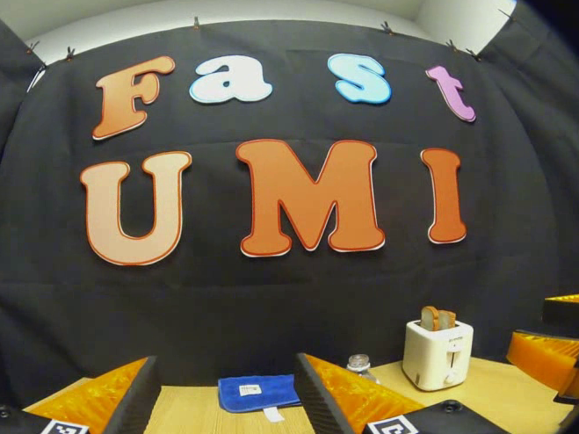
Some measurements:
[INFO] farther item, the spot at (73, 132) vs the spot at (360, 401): spot at (73, 132)
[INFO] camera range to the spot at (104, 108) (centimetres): 68.4
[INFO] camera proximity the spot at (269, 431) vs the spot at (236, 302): spot at (269, 431)
